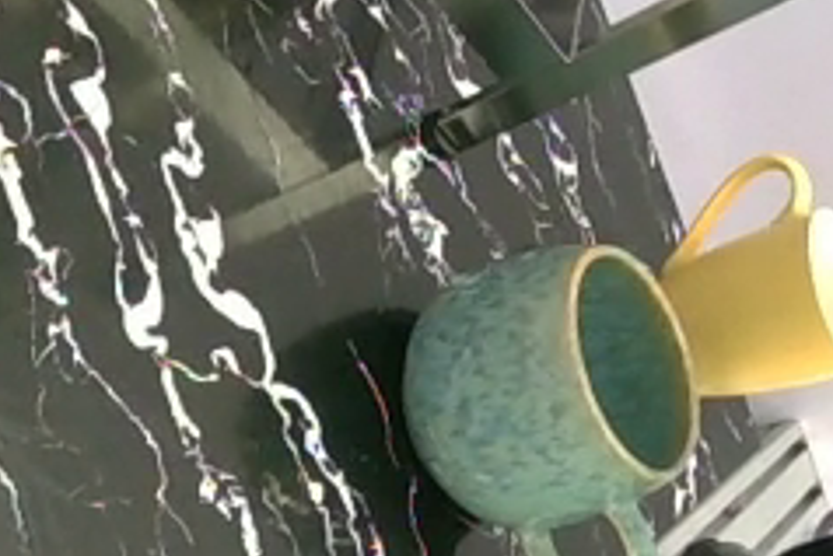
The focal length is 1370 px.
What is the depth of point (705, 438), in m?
0.741
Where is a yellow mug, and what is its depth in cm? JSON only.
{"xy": [775, 309], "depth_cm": 64.5}
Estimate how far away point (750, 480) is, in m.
0.775
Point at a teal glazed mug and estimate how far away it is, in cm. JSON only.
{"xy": [547, 368], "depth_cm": 48.5}
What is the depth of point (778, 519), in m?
0.791
